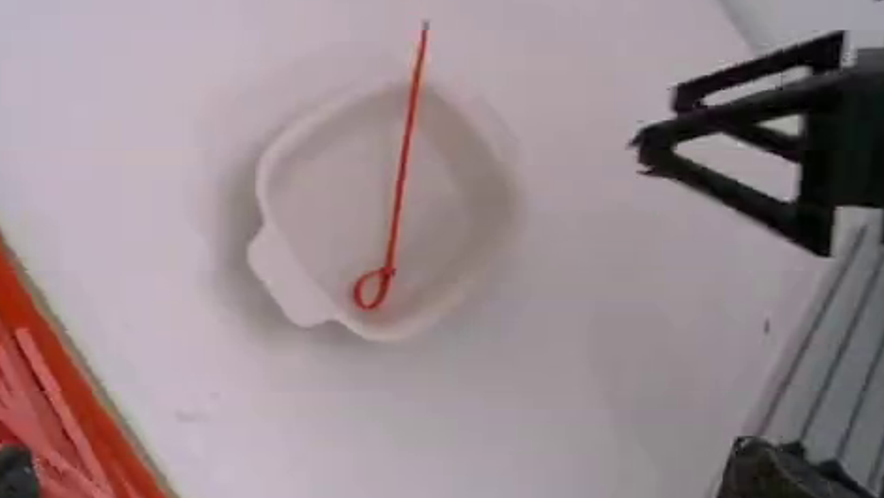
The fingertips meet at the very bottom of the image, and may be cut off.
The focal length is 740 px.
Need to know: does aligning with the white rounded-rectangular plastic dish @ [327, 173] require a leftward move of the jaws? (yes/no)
Yes.
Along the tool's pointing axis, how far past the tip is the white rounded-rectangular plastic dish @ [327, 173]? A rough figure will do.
Approx. 384 mm.
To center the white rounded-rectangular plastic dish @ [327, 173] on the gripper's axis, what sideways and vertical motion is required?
35 mm to the left / 117 mm down.
